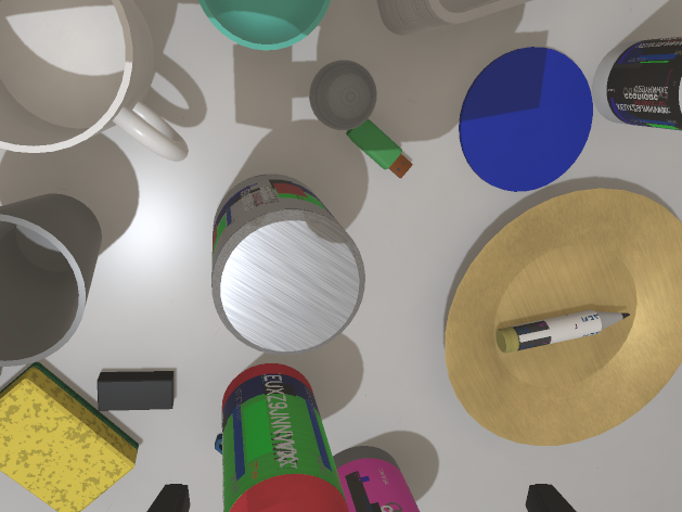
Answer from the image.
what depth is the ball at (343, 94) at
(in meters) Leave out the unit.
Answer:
0.312
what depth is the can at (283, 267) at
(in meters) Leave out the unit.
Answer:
0.261
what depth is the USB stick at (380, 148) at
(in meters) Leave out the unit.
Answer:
0.355
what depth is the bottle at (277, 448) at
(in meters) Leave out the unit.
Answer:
0.305
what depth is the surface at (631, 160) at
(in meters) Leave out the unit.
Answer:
0.407
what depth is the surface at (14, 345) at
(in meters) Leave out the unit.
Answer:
0.269
